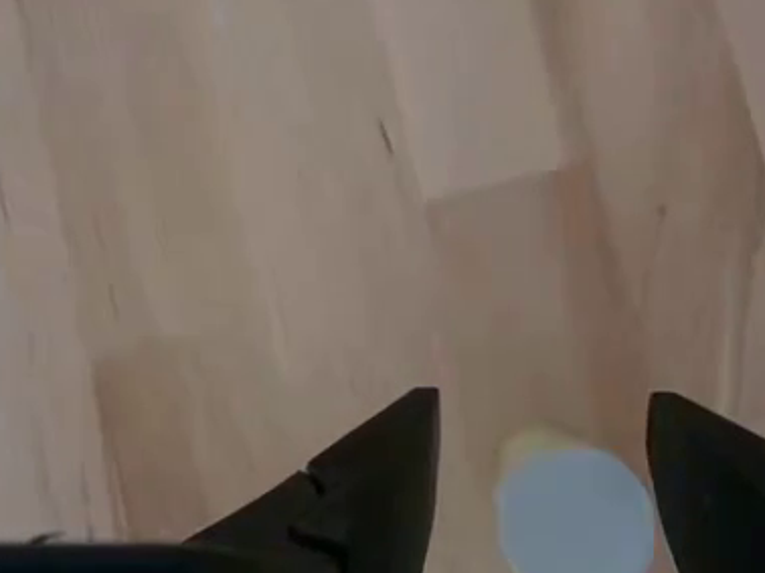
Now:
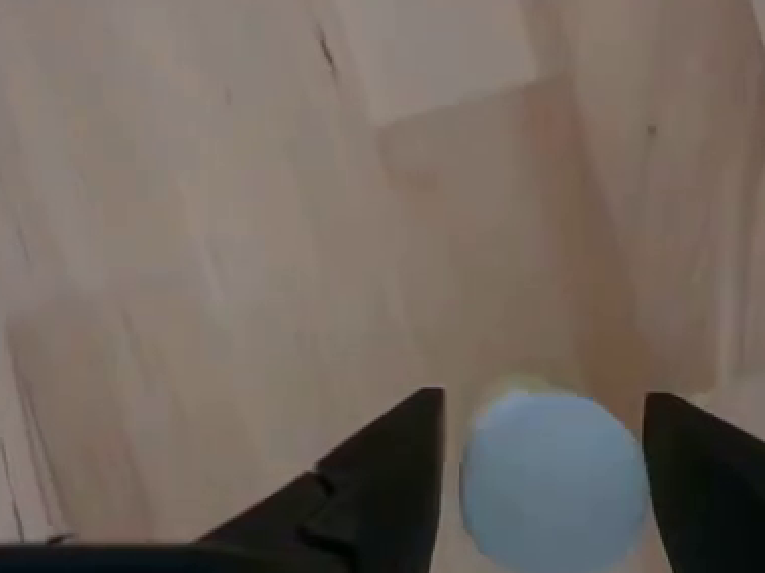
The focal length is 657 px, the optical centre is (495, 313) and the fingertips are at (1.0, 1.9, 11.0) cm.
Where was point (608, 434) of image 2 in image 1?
[618, 478]
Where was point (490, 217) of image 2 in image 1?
[520, 285]
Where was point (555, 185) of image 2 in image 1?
[577, 257]
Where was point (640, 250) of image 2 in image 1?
[649, 316]
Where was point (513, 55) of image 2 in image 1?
[543, 146]
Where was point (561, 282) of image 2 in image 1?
[579, 345]
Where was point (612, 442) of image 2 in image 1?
[622, 485]
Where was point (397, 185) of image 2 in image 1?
[440, 255]
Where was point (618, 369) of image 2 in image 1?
[627, 422]
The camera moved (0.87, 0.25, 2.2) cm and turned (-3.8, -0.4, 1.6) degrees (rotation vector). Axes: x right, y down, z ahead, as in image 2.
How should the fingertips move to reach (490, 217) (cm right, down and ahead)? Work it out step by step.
In image 1: (520, 285)
Lens distortion: small
With the camera's turn undone = (520, 285) rotated by (3.8, 0.4, -1.6) degrees = (523, 240)
Disparity in x = 523 - 490 = 33 px
Pixels from centre = 523 - 495 = 28 px
Depth = (focal length * move right - pixels from centre * move ahead) / disparity = (657 * 0.87 - 28 * 2.2) / 33 = (571.59 - 61.6) / 33 = 509.99 / 33 = 15.5 cm
Right of the camera = (x - centre x) * depth / focal length = (490 - 495) * 15.5 / 657 = -0.1 cm
Down from the camera = (y - centre y) * depth / focal length = (217 - 313) * 15.5 / 657 = -2.3 cm
From the fingertips = (right, down, depth) - fingertips = (-0.1, -2.3, 15.5) - (1.0, 1.9, 11.0) = (-1.1, -4.2, 4.5) cm
If I closed now, would that point be between the fingertips? no
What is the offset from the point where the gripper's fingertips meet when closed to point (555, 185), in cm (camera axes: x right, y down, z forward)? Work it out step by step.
In image 1: (577, 257)
Lens distortion: small
With the camera's turn undone = (577, 257) rotated by (3.8, 0.4, -1.6) degrees = (580, 210)
Disparity in x = 580 - 555 = 25 px
Pixels from centre = 580 - 495 = 85 px
Depth = (focal length * move right - pixels from centre * move ahead) / disparity = (657 * 0.87 - 85 * 2.2) / 25 = (571.59 - 187) / 25 = 384.59 / 25 = 15.4 cm
Right of the camera = (x - centre x) * depth / focal length = (555 - 495) * 15.4 / 657 = 1.4 cm
Down from the camera = (y - centre y) * depth / focal length = (185 - 313) * 15.4 / 657 = -3.0 cm
From the fingertips = (right, down, depth) - fingertips = (1.4, -3.0, 15.4) - (1.0, 1.9, 11.0) = (0.4, -4.9, 4.4) cm
If I closed now, would that point be between the fingertips? no
